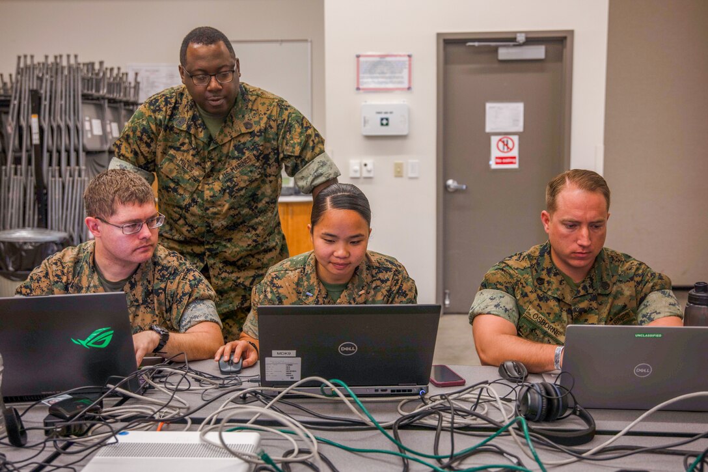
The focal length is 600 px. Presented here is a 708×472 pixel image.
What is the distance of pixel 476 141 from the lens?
4.23m

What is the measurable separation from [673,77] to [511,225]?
2.00 m

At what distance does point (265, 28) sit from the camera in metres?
5.27

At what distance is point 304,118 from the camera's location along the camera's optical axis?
2.21 metres

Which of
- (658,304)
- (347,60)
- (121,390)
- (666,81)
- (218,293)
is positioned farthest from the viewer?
(666,81)

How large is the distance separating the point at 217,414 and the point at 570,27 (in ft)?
12.2

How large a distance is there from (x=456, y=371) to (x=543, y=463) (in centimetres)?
48

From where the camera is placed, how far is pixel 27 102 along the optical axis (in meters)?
4.38

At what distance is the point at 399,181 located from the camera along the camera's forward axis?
4133mm

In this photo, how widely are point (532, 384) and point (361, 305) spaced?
384 mm

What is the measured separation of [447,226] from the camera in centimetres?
433

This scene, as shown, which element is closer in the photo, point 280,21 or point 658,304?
point 658,304

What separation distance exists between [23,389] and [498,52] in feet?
11.9

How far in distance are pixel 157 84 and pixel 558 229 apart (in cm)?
456

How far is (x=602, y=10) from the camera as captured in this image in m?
3.92

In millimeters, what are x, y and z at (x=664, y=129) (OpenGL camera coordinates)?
(2574, 884, -4957)

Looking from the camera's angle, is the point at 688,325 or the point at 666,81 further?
the point at 666,81

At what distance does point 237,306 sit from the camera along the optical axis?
2.29 meters

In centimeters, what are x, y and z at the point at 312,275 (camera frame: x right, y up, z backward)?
(-12, -11, -171)

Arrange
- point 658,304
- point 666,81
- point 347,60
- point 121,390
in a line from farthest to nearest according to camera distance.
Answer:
point 666,81, point 347,60, point 658,304, point 121,390

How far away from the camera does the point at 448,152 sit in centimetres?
424

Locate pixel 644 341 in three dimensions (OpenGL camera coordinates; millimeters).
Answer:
(553, -201, -1140)
